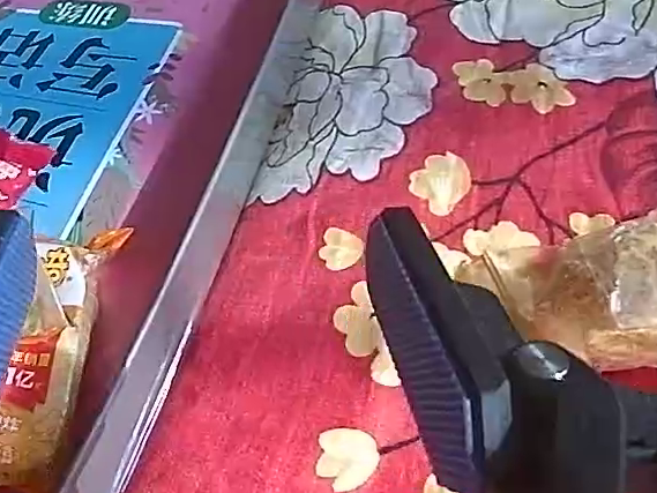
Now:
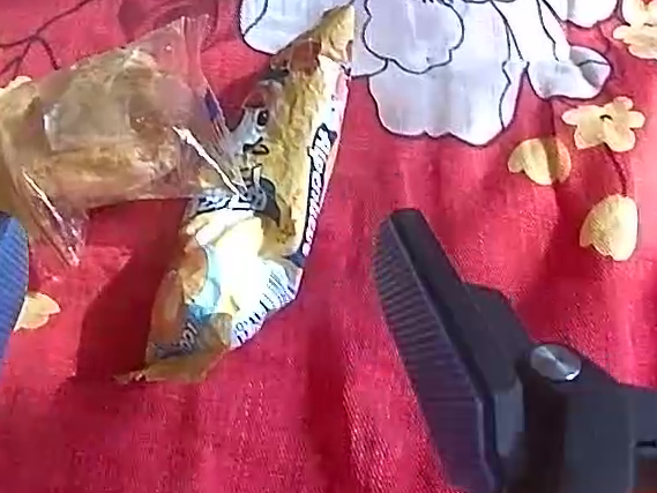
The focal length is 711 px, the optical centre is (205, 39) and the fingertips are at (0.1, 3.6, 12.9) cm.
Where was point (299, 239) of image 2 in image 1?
out of view
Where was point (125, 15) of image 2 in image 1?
[607, 170]
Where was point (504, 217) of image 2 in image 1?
out of view
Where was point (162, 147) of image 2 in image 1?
out of view
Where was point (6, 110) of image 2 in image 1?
[501, 260]
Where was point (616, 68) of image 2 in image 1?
out of view
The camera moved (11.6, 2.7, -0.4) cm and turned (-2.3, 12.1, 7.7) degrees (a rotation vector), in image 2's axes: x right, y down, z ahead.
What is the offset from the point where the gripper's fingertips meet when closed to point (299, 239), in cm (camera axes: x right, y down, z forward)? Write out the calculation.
Match in image 1: out of view, so can't triangulate
Estimated depth ≈ 16.2 cm
Right of the camera ≈ 2.2 cm
Down from the camera ≈ 4.7 cm
From the fingertips = (right, down, depth) - fingertips = (2.2, 4.7, 16.2) - (0.1, 3.6, 12.9) = (2.1, 1.1, 3.3) cm
Would closing now pinch that exact spot? no
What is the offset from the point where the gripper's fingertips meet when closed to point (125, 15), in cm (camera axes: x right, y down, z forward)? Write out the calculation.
Match in image 1: (607, 170)
Lens distortion: too large to triangulate
Estimated depth ≈ 23.2 cm
Right of the camera = (x - centre x) × depth / focal length = (125 - 205) × 23.2 / 711 = -2.6 cm
Down from the camera = (y - centre y) × depth / focal length = (15 - 39) × 23.2 / 711 = -0.8 cm
From the fingertips = (right, down, depth) - fingertips = (-2.6, -0.8, 23.2) - (0.1, 3.6, 12.9) = (-2.7, -4.4, 10.3) cm
Would closing now pinch that exact spot? no
